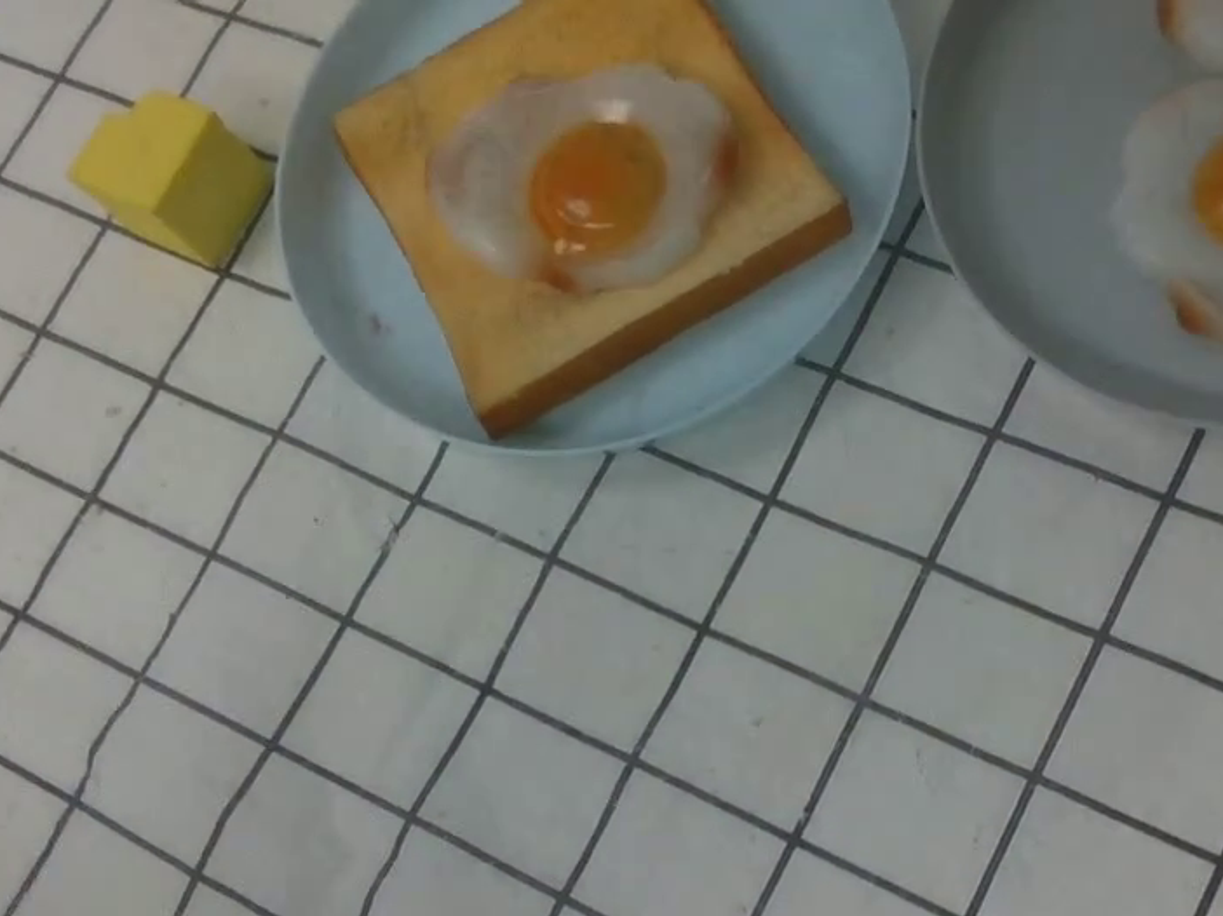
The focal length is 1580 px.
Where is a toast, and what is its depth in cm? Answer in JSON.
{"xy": [544, 342], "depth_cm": 43.6}
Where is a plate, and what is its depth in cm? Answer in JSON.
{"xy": [669, 380], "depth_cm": 44.5}
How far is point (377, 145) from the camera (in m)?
0.468
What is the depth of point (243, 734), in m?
0.447
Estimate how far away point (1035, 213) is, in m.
0.434
